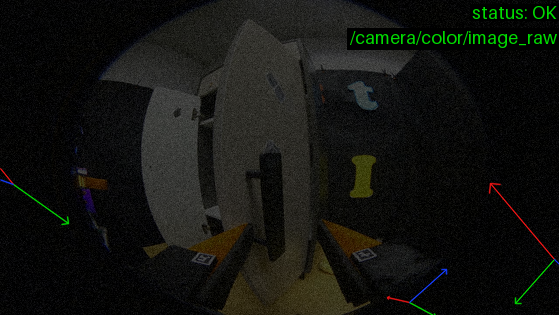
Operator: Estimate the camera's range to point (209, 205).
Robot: 58.5 cm.
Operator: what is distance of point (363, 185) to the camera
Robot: 77.3 cm.
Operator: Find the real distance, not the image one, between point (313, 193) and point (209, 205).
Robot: 52.7 cm.
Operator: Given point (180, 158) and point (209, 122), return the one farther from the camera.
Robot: Point (209, 122).
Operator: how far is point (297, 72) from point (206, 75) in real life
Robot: 56.3 cm.
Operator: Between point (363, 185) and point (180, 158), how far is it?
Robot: 100.0 cm.
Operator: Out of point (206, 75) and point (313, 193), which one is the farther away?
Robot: Point (206, 75).
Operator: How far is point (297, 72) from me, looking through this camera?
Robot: 28.6 cm.
